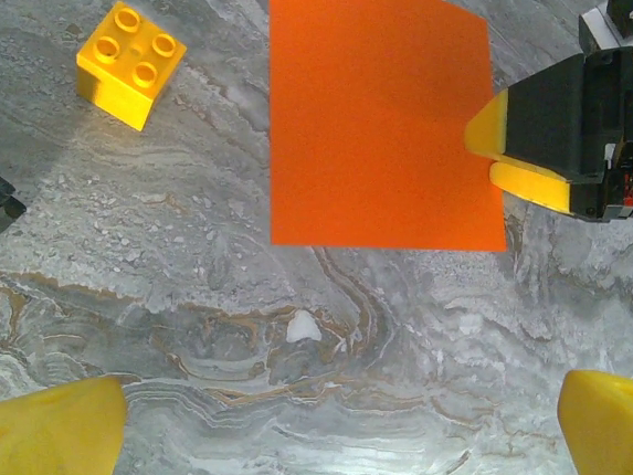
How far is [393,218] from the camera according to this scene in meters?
0.284

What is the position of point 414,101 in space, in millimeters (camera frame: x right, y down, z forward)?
(70, -97, 306)

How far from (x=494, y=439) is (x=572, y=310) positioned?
139 mm

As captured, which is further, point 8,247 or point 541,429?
point 541,429

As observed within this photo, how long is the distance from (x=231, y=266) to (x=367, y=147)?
11.9cm

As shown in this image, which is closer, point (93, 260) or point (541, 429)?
point (93, 260)

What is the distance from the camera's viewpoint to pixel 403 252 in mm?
284

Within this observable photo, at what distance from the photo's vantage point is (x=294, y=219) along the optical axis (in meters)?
0.249

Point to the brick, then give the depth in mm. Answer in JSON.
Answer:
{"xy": [130, 62], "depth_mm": 179}

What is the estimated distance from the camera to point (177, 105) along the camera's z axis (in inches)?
8.88

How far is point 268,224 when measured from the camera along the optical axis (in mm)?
242

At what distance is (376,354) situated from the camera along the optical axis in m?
0.265

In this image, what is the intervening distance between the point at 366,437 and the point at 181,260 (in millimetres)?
149

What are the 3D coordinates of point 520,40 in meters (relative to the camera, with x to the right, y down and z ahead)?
(0.183, -0.177, 0.377)

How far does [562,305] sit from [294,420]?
25.8 cm

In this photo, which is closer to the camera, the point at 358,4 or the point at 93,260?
the point at 93,260

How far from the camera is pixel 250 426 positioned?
0.223 meters

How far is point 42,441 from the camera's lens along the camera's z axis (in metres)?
0.072
